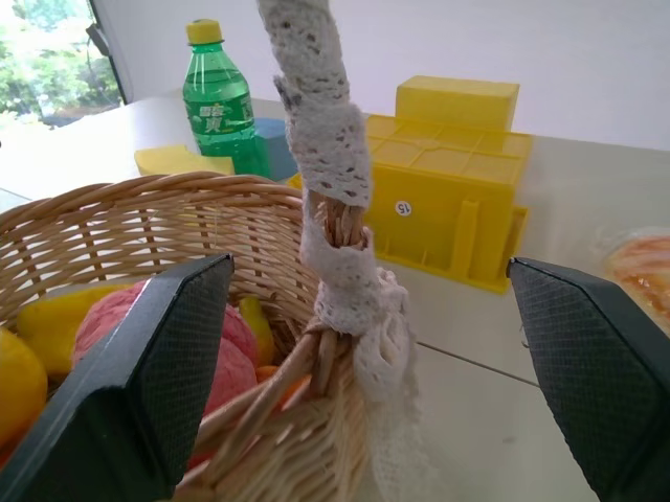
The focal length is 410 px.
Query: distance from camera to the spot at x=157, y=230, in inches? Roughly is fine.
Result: I'd estimate 10 in.
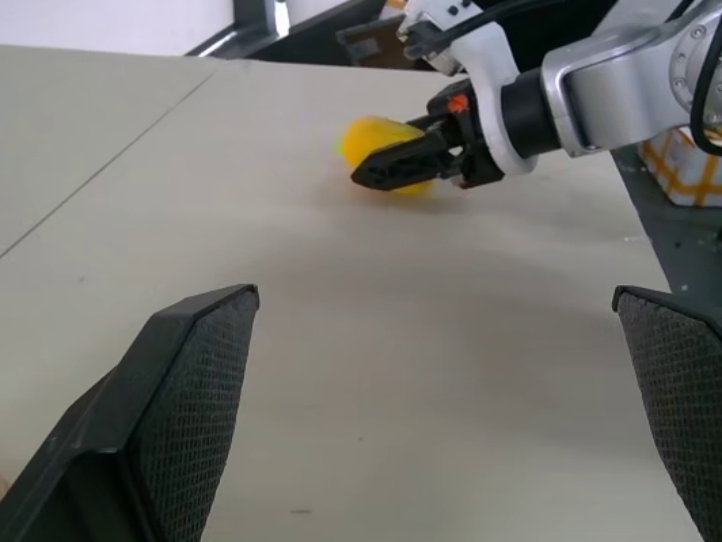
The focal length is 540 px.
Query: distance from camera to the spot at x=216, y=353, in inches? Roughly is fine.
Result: I'd estimate 3 in.
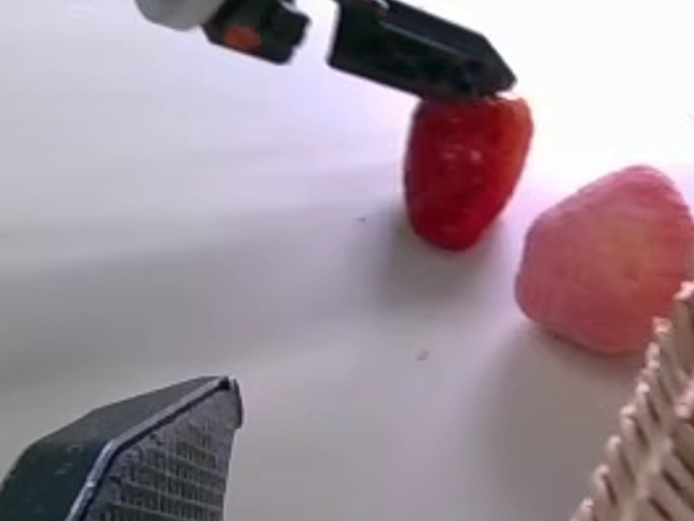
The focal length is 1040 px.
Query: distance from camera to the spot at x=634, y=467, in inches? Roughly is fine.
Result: I'd estimate 8 in.
